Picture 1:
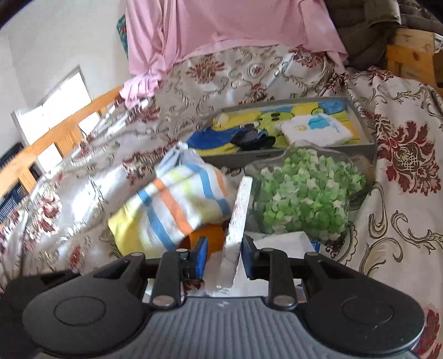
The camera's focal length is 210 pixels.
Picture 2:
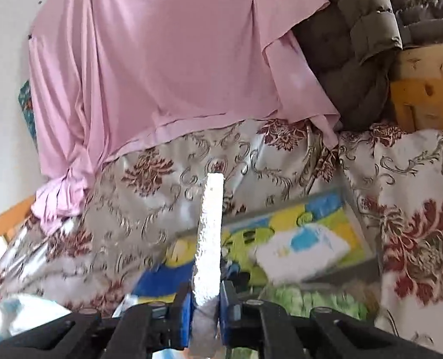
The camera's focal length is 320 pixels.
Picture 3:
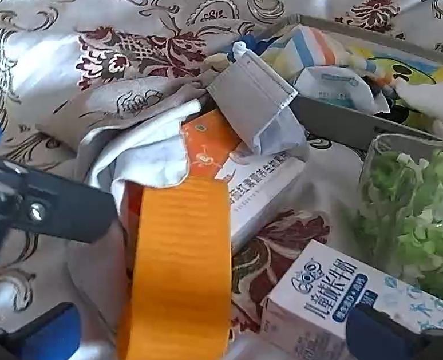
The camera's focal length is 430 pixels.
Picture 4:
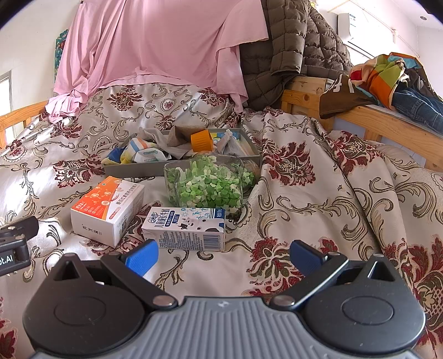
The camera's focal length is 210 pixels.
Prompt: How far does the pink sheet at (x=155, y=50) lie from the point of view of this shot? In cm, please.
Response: 89.7 cm

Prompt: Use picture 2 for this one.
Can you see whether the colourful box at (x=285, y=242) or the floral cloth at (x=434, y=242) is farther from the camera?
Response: the colourful box

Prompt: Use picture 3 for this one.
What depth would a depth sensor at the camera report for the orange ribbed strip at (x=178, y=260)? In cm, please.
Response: 17.4 cm

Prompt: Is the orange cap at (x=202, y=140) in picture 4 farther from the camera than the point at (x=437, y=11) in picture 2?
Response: no

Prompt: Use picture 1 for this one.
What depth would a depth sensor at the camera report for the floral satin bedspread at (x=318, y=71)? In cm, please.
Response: 51.9 cm

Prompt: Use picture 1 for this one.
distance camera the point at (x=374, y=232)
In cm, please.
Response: 19.0 cm

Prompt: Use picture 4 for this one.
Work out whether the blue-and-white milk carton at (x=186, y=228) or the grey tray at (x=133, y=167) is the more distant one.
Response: the grey tray

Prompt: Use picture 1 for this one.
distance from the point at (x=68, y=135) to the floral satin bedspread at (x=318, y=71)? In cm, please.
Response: 87.6 cm

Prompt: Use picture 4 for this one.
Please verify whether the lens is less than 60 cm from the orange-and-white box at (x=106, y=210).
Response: yes

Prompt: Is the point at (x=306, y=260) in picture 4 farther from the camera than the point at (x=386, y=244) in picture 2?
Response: no

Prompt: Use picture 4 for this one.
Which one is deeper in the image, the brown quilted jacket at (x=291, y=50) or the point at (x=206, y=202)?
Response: the brown quilted jacket at (x=291, y=50)

